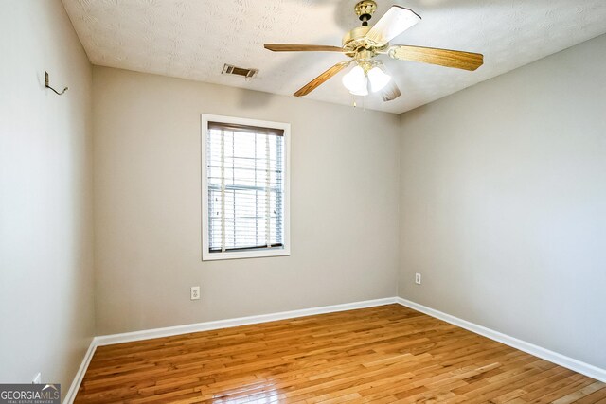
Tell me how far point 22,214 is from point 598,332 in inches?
146

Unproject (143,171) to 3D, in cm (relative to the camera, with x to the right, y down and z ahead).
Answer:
(-154, -29, 290)

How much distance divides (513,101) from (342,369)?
283 cm

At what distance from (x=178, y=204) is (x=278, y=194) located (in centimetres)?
109

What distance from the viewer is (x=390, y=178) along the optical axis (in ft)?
13.5

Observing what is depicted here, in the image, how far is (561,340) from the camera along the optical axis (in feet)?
8.07

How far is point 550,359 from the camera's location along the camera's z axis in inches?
99.3

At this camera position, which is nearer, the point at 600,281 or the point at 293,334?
the point at 600,281

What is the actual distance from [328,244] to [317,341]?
1.18 metres

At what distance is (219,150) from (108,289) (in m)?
1.69

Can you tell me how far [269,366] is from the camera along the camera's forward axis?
241 centimetres

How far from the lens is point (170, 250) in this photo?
2994 mm

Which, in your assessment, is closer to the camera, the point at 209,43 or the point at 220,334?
the point at 209,43

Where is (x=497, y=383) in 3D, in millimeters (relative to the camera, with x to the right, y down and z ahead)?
(1425, 1332, 2205)

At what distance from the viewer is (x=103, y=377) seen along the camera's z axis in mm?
2236

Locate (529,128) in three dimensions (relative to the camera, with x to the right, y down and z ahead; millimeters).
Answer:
(2023, -659, 2686)

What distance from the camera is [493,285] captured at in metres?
2.97

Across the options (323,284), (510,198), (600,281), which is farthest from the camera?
(323,284)

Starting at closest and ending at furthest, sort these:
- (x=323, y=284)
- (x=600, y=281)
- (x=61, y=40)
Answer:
(x=61, y=40), (x=600, y=281), (x=323, y=284)

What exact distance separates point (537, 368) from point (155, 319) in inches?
132

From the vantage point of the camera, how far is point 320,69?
111 inches

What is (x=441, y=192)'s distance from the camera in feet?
11.6
